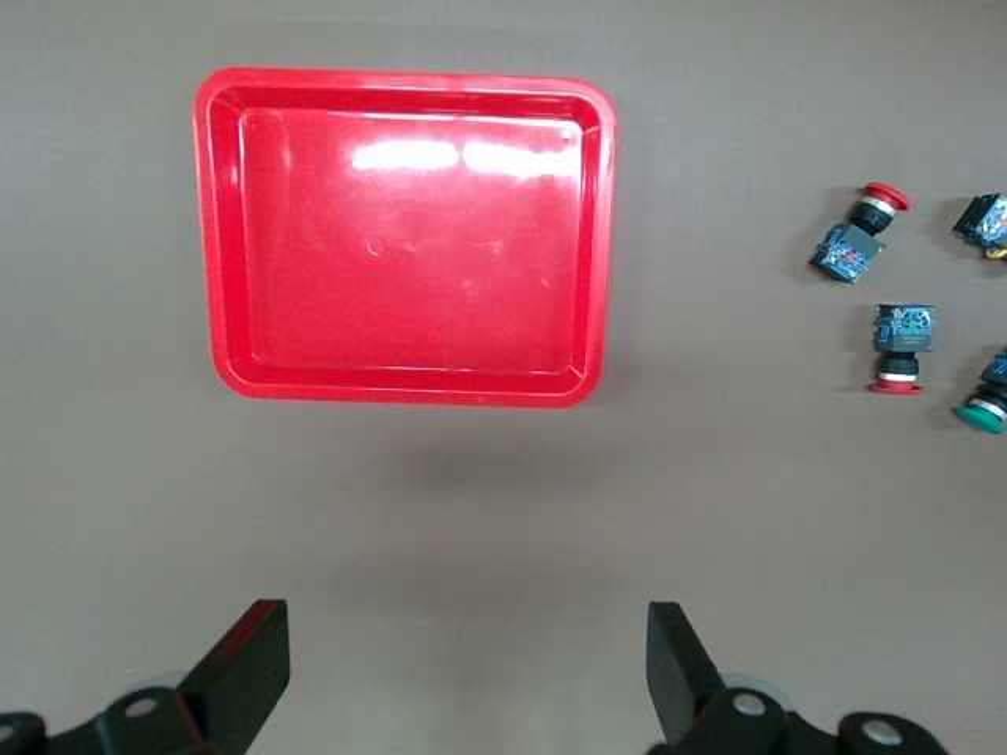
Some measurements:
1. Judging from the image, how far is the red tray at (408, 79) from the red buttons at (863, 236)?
Around 38.5 centimetres.
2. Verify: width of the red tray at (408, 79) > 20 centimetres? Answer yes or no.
yes
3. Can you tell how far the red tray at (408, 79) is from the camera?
Close to 46.3 centimetres.
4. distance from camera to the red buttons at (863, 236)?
Roughly 49.5 centimetres.
